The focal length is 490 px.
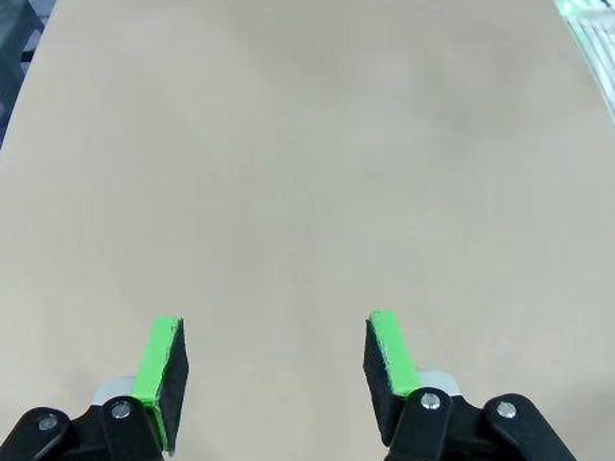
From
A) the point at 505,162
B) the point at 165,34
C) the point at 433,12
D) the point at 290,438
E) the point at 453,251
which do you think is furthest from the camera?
the point at 433,12

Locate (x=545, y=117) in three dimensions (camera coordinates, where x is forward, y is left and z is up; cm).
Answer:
(43.1, -23.4, 10.7)

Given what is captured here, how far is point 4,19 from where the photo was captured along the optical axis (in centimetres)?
104.9

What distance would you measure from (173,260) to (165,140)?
0.10 m

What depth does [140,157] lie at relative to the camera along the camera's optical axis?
372 millimetres

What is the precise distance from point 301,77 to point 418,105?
10.8 cm

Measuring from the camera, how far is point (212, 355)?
12.32 inches

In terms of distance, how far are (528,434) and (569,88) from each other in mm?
474

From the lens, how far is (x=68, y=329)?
309 millimetres

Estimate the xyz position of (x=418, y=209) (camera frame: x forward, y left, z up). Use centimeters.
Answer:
(37.3, -8.7, 1.6)

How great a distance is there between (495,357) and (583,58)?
373mm

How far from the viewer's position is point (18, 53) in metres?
1.10

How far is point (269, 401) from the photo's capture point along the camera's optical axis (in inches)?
11.95

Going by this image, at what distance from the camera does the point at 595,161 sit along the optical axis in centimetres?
41.5

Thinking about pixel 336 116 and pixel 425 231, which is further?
pixel 336 116

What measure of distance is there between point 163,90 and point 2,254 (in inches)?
7.69

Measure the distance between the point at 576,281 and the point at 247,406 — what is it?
27.5cm

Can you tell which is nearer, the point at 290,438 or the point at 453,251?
the point at 290,438

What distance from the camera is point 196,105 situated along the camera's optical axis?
39.7cm

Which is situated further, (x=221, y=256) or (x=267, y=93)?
(x=267, y=93)

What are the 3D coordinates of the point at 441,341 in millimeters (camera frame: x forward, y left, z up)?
(330, -95, -78)

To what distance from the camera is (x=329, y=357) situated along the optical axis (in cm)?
31.9

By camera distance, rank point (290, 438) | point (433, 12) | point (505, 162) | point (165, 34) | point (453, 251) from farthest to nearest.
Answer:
1. point (433, 12)
2. point (165, 34)
3. point (505, 162)
4. point (453, 251)
5. point (290, 438)
